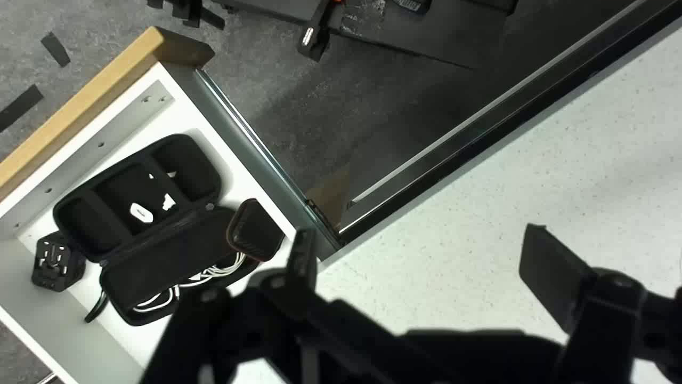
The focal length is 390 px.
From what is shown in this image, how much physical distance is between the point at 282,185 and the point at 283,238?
0.081 metres

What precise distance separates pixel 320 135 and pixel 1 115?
1032mm

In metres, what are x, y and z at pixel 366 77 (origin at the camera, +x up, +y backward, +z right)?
(0.358, -1.214, 0.072)

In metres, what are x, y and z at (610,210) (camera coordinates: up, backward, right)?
(-0.017, -0.383, 0.262)

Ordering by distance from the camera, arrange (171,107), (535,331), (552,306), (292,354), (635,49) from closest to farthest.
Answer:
(292,354) → (552,306) → (635,49) → (535,331) → (171,107)

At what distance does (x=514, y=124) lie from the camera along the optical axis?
0.443 metres

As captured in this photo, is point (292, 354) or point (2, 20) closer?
point (292, 354)

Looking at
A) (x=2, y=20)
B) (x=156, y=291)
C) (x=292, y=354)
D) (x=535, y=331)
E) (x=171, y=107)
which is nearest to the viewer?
(x=292, y=354)

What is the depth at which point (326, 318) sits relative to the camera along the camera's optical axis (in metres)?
0.093

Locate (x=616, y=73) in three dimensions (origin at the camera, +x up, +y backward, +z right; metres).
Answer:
(0.107, -0.352, 0.246)

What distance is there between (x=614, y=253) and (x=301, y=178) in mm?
990

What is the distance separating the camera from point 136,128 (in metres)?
0.540

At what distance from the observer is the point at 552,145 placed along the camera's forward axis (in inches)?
14.59

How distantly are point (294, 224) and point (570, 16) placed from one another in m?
1.140

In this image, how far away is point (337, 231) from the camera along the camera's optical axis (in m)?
0.539

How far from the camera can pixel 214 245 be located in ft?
1.850

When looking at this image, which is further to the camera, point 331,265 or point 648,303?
point 331,265

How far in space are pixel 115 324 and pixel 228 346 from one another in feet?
2.078

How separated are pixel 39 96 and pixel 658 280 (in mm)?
1591

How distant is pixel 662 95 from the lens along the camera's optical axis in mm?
354

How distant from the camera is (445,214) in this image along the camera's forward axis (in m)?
0.391

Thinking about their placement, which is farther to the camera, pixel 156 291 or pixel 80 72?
pixel 80 72

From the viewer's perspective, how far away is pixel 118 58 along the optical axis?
411 mm
